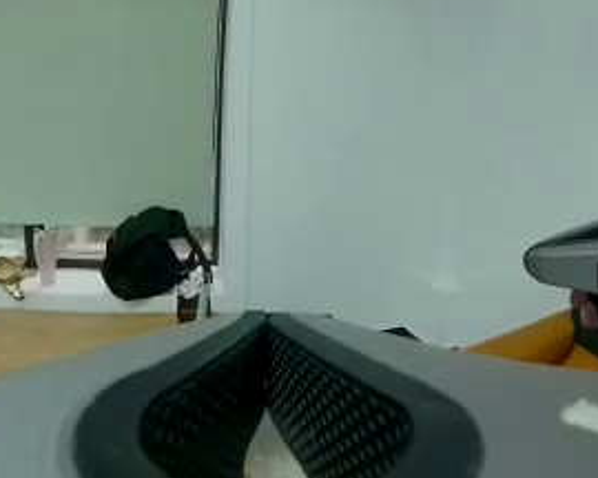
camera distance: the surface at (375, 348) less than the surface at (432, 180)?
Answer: yes
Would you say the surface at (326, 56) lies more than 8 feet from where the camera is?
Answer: no
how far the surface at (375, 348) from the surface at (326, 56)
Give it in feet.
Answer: 4.8
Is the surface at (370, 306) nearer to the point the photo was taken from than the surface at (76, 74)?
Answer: no
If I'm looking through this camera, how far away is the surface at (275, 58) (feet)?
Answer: 4.1
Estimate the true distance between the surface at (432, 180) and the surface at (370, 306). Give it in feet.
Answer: 2.3
